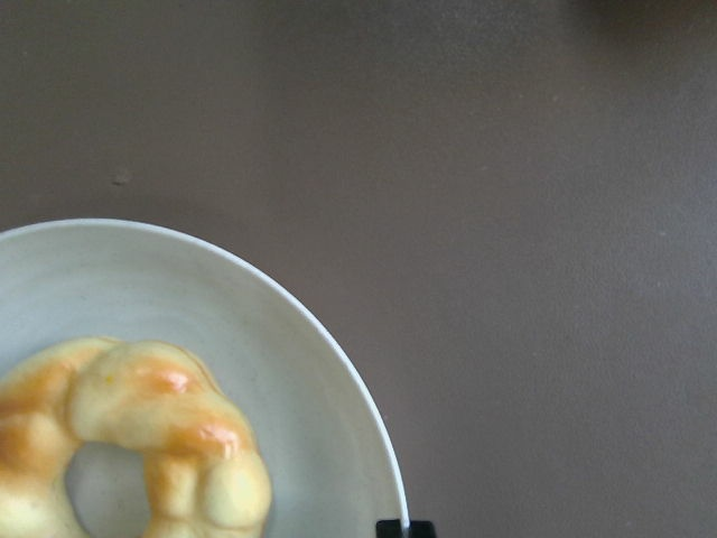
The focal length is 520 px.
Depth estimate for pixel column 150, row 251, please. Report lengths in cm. 16.4 cm.
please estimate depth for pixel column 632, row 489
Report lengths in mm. 163 mm.
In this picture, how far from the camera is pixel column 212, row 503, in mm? 147 mm.
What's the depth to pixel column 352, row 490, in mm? 165 mm.
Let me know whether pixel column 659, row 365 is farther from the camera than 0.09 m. Yep.
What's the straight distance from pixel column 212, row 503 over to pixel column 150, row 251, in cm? 7.8 cm.
